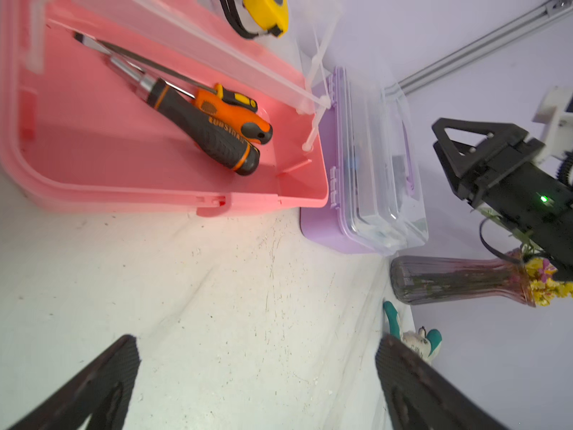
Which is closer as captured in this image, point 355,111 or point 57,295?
point 57,295

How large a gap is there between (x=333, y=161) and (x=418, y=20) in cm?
39.0

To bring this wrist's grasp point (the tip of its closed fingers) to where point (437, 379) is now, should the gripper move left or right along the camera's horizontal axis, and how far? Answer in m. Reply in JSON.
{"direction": "right", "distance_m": 0.053}

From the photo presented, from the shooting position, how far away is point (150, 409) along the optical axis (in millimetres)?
171

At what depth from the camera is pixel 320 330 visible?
34.1 centimetres

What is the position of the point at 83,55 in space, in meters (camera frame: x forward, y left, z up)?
(0.174, 0.162, 0.120)

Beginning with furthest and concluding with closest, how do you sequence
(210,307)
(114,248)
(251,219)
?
(251,219)
(210,307)
(114,248)

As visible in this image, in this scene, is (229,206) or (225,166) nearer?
(229,206)

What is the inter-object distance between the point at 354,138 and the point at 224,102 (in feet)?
0.593

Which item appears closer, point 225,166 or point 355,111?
point 225,166

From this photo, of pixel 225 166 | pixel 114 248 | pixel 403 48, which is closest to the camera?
pixel 114 248

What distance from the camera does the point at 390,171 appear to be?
1.075 ft

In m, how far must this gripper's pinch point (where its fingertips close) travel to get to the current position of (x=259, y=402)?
0.199

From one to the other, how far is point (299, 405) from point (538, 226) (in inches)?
13.12

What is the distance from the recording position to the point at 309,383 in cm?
30.5

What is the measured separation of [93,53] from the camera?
0.591ft

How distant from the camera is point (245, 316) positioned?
0.820ft

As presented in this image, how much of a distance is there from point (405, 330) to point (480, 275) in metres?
0.193

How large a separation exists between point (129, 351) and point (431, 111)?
78.6cm

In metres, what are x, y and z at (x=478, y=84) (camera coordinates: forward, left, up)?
(0.612, -0.446, 0.289)

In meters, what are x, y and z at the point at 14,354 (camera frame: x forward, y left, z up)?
(0.122, 0.156, -0.075)

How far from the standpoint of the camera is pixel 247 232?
27.3cm

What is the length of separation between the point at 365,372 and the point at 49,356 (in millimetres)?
418

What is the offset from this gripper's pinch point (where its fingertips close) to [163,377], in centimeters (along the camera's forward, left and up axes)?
(8.6, 8.7, -7.0)

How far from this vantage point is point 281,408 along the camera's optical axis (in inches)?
10.40

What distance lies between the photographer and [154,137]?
20.8cm

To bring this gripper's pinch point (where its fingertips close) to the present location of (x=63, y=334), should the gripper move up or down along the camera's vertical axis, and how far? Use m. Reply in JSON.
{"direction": "down", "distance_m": 0.022}
